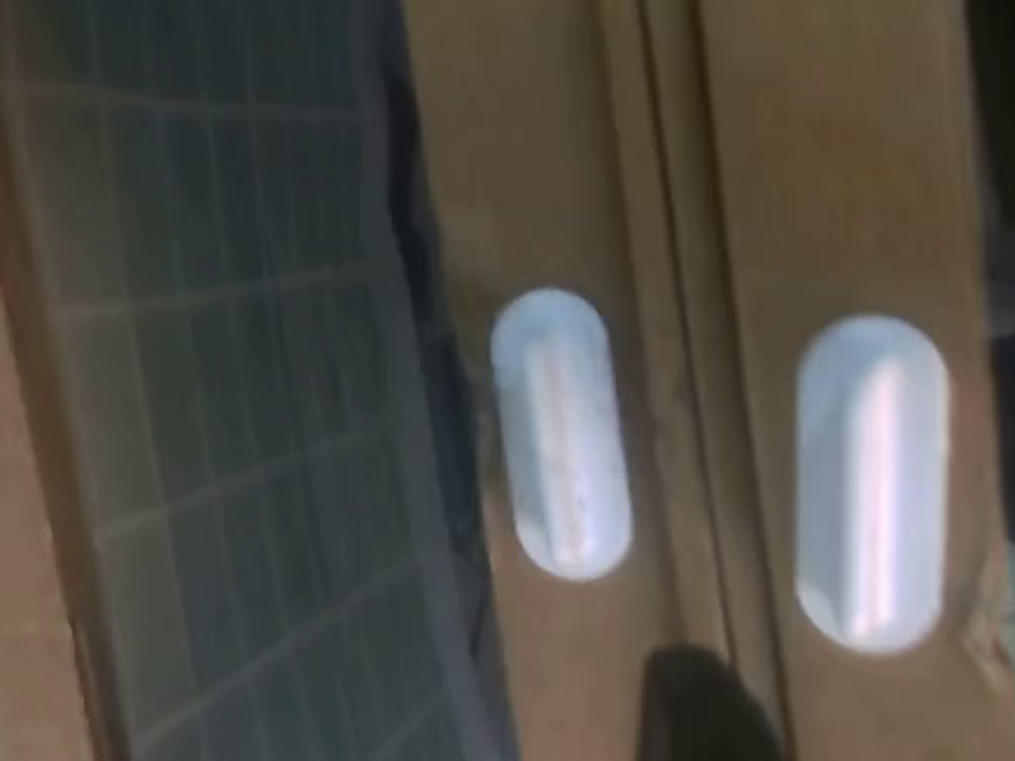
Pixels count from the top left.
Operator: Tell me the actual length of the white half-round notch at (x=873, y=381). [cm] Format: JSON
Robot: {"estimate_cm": 4.4}
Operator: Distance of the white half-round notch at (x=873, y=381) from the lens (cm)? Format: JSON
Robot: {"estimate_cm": 17.6}
